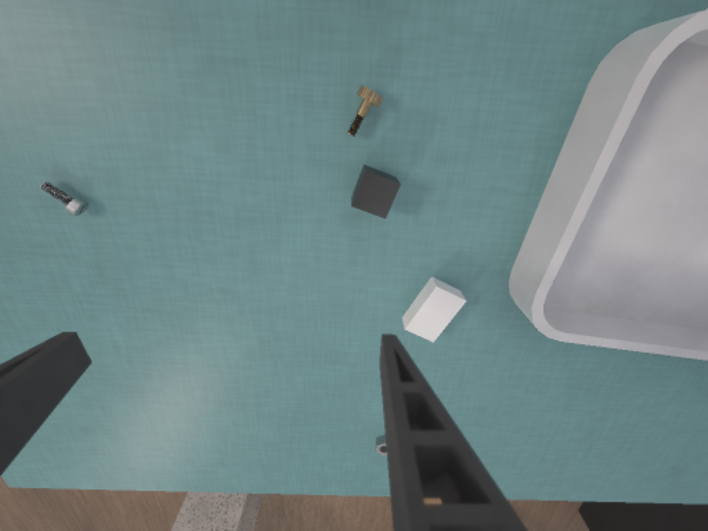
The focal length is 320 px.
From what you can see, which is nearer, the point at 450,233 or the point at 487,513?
the point at 487,513

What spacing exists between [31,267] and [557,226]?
1.176 feet

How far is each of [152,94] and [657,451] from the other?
20.77 inches

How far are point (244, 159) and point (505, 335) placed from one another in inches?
9.24

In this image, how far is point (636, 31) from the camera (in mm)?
171

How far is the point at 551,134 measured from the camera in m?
0.194

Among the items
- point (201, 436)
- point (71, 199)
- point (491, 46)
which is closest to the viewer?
point (491, 46)

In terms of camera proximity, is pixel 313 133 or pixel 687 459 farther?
pixel 687 459

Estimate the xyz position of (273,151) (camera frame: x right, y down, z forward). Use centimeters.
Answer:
(-5.0, -7.0, 19.8)

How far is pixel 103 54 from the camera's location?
0.577 ft

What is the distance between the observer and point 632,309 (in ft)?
0.804

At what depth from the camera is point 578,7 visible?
0.549ft

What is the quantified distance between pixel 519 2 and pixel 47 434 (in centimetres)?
50.7

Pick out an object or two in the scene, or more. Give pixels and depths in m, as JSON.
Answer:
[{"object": "block", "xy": [375, 191], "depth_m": 0.186}, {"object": "bolt", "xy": [364, 107], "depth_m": 0.178}, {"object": "nut", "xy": [380, 445], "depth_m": 0.305}]

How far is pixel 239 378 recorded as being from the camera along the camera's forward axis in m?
0.279

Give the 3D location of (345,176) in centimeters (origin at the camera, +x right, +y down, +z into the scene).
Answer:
(-0.6, -5.7, 20.4)

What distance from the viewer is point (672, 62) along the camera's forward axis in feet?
0.576

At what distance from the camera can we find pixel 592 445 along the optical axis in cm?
31.9
